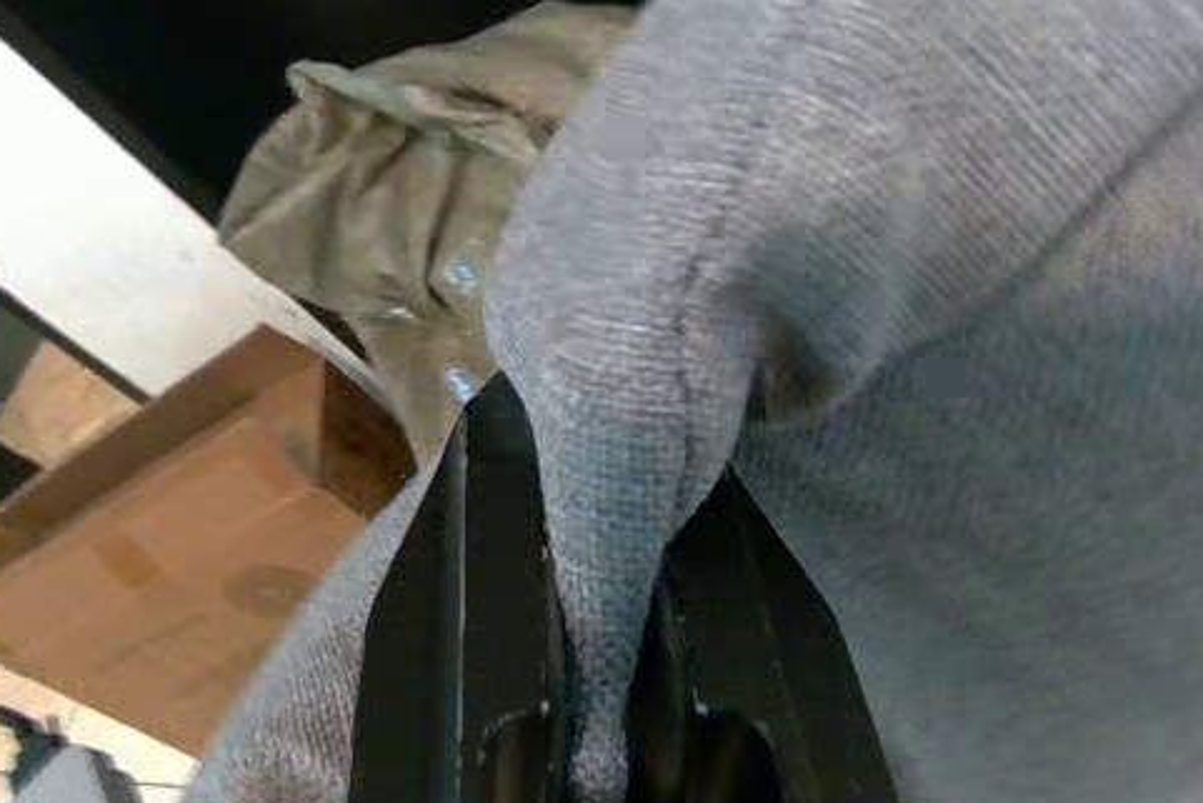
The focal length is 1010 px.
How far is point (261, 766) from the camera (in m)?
0.099
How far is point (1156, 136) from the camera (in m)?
0.078
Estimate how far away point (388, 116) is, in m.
0.772
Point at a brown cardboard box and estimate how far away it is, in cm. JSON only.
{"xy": [138, 579], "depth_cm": 99.9}
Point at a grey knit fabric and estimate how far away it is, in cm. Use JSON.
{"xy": [921, 163], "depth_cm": 7.2}
